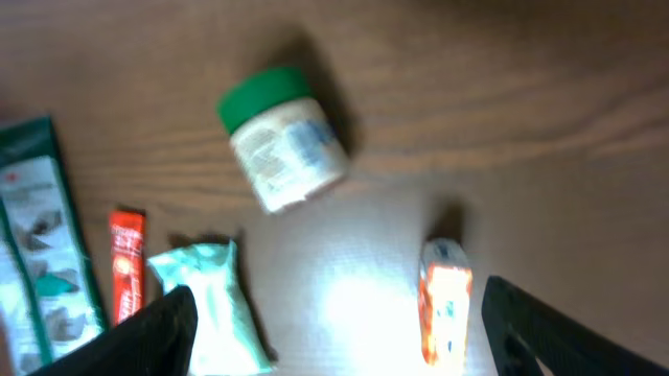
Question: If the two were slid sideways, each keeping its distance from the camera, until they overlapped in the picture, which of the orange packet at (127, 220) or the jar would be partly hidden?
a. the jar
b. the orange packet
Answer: b

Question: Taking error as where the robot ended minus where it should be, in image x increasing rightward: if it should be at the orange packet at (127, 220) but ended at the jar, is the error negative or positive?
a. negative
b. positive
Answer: b

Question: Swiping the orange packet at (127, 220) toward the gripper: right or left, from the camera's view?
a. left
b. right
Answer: b

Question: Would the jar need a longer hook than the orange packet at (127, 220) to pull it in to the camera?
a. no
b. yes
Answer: a

